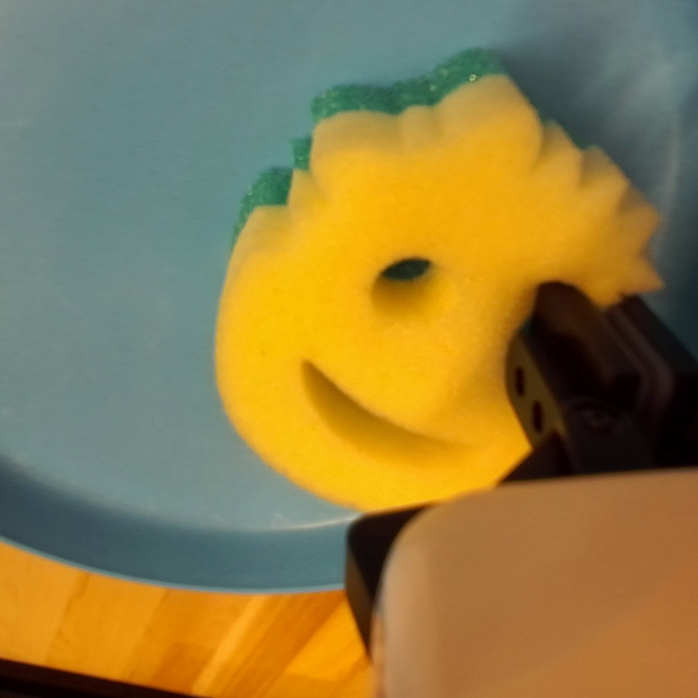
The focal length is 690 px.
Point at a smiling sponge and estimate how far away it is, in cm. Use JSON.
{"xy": [440, 205], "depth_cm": 13.7}
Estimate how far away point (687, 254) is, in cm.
17.5
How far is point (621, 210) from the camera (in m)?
0.138
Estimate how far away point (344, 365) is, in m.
0.155
